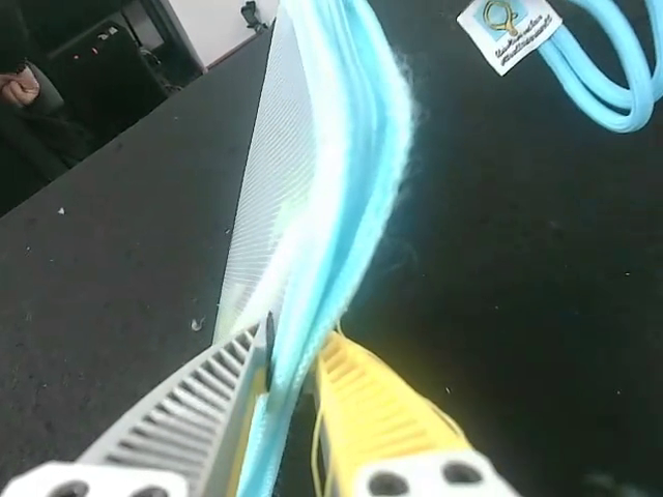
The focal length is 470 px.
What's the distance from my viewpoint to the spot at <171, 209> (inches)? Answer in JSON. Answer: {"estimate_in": 15.2}
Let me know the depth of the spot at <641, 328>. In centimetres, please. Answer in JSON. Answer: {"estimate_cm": 23.6}
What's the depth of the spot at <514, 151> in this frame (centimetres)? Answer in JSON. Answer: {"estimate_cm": 32.2}
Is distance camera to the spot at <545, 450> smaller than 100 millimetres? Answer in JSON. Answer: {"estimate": false}
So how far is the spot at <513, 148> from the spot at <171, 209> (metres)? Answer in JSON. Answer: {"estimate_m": 0.264}
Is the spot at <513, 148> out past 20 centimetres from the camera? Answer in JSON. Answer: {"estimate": true}
